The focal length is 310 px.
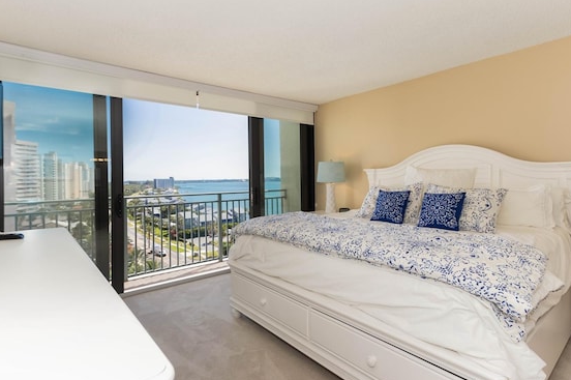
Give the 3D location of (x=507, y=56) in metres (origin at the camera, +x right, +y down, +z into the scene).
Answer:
(2.09, -1.26, 2.87)

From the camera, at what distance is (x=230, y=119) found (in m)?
4.39

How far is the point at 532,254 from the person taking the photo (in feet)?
5.32

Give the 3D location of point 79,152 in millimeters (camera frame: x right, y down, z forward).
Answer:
(-2062, -376, 3089)

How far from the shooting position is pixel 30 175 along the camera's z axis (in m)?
2.85

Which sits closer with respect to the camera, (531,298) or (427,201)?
(531,298)

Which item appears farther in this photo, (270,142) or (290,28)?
(270,142)

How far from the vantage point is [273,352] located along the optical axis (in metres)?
2.22

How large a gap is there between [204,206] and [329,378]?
312 cm

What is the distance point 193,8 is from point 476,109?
2.80 m

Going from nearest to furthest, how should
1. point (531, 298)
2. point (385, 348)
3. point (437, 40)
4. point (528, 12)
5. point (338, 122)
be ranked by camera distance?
point (531, 298)
point (385, 348)
point (528, 12)
point (437, 40)
point (338, 122)

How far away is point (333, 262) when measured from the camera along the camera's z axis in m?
1.93

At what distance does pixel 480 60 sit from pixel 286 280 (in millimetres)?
2858

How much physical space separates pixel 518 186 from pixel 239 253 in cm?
258

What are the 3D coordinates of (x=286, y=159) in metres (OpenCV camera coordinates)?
(0.01, -0.48, 4.83)

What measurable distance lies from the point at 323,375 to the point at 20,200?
9.78 feet

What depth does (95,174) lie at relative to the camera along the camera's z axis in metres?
3.18

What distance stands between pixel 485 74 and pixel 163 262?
171 inches

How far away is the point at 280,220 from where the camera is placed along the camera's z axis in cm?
269

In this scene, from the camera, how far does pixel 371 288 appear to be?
168cm

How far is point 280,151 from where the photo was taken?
476cm

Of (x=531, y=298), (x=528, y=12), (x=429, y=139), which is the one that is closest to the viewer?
(x=531, y=298)
